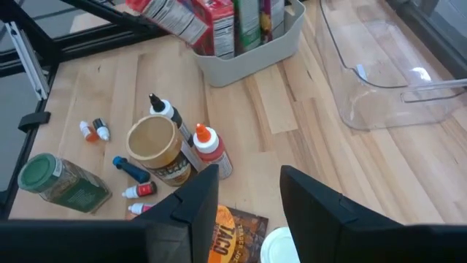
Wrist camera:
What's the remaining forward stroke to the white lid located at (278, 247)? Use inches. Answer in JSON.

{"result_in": 2.0}

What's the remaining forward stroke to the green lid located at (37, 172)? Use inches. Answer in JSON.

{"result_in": 5.4}

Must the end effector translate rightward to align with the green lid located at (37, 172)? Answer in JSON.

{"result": false}

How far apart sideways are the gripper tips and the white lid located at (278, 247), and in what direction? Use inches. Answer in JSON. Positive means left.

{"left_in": -1.1}

